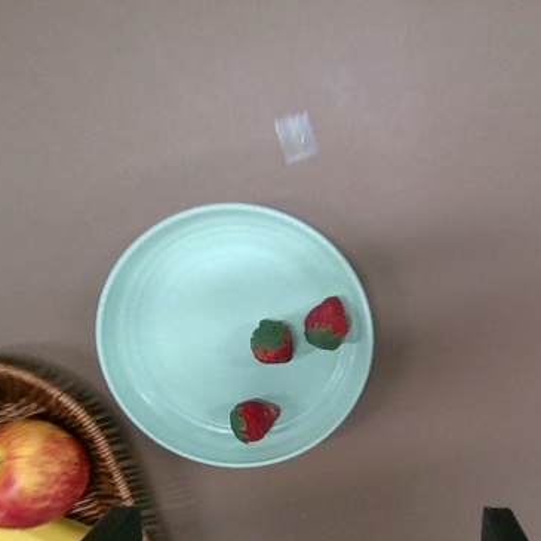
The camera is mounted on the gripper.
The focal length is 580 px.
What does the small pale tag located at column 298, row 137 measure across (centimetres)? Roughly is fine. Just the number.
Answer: 3
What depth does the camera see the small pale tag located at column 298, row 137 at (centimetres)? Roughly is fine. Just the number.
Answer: 41
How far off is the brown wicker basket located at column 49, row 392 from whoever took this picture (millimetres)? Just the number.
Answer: 406
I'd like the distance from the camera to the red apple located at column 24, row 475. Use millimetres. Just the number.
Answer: 378
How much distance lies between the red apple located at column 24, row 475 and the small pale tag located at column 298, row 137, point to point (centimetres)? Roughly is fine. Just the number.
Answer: 30
